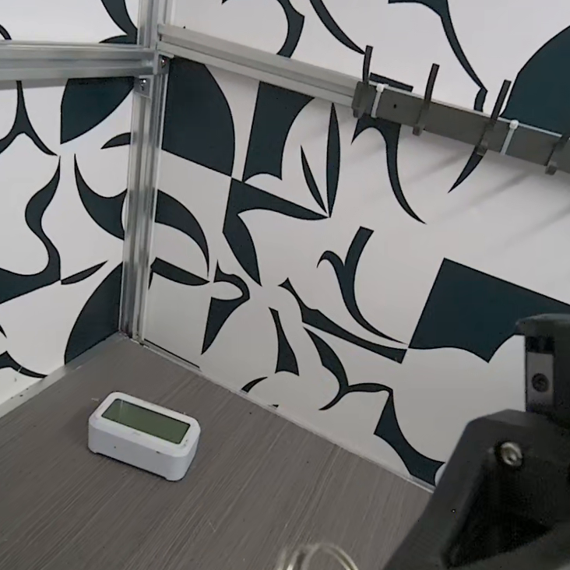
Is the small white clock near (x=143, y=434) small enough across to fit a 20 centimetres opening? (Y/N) Y
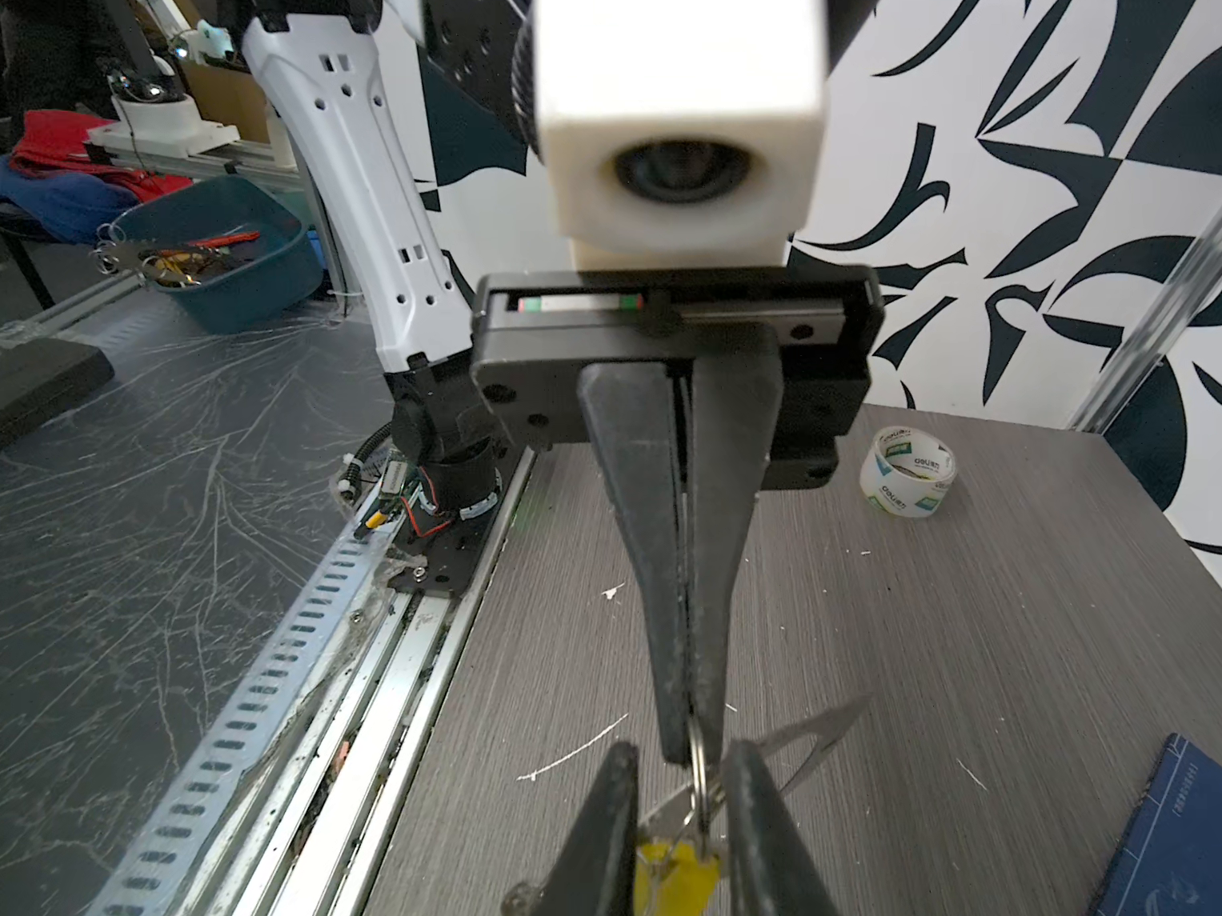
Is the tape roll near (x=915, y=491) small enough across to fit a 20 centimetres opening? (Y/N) Y
